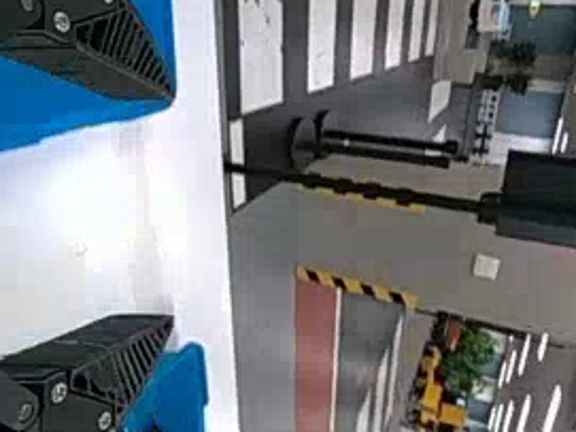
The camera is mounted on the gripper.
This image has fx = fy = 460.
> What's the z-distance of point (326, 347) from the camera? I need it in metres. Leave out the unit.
3.996
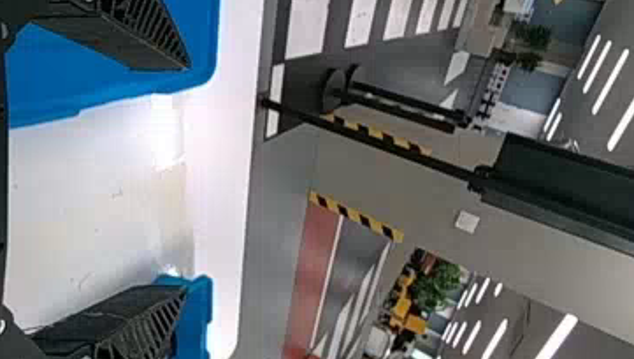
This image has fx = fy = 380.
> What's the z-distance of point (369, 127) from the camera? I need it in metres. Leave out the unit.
2.659
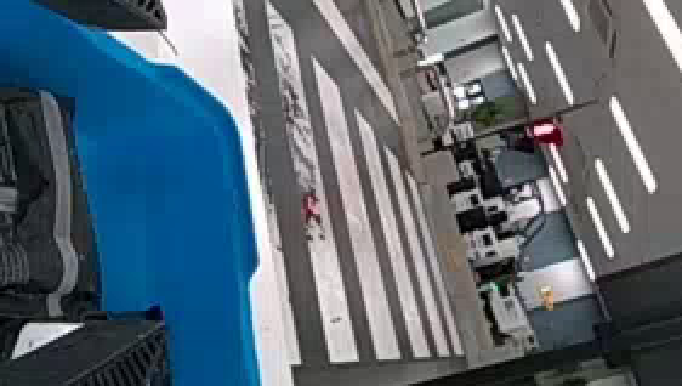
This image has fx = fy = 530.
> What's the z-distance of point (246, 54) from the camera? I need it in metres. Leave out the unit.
2.753
